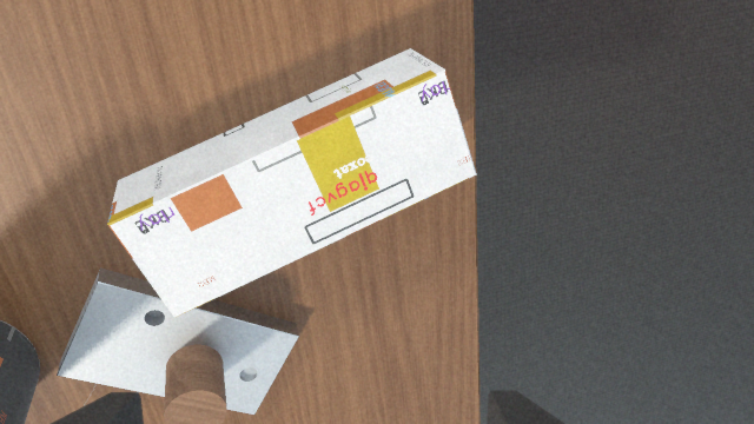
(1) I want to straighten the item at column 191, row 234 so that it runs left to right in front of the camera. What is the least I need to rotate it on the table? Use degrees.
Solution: about 20 degrees
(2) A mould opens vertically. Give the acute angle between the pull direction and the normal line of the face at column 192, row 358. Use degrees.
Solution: about 90 degrees
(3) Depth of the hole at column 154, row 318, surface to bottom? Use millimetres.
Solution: about 8 mm
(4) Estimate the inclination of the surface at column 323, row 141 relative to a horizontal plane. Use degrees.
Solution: about 0 degrees
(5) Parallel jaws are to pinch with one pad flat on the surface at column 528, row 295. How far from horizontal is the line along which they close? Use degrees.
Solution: about 90 degrees
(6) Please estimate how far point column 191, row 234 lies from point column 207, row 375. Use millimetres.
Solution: about 85 mm
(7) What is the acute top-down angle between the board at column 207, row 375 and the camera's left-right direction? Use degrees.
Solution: about 30 degrees
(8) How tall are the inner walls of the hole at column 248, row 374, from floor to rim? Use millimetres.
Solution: about 3 mm
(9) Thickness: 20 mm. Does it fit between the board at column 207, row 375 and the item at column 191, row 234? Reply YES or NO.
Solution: NO
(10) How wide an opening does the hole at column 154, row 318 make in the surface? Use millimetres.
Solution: about 10 mm
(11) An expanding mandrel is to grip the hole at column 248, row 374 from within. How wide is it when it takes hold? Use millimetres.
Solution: about 10 mm
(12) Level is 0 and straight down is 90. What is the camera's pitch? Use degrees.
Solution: about 59 degrees
